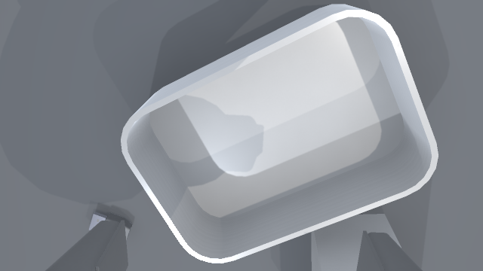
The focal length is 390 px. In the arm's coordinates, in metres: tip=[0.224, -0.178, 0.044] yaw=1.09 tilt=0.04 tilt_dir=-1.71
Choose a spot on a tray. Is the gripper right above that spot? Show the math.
Tray: at (284, 135)
Spot straight below the gripper: (253, 125)
Gap right in the picture ≈ 0.018 m
Gap up in the picture ≈ -0.006 m
Picture right, in the arm's axes = (cos(yaw), sin(yaw)) = (cos(1.09), sin(1.09)) = (0.462, 0.887)
Picture up, in the arm's axes = (-sin(yaw), cos(yaw)) = (-0.887, 0.462)
Move = gap right × picture right + gap up × picture up = 0.018 × (0.462, 0.887) + (-0.006) × (-0.887, 0.462) = (0.014, 0.013) m
New position = tip + move = (0.224, -0.178) + (0.014, 0.013) = (0.238, -0.165) m
Distance to move = √(0.014² + 0.013²) = 0.019 m
Lined up (within 0.02 m)? 0.019 < 0.02, so yes
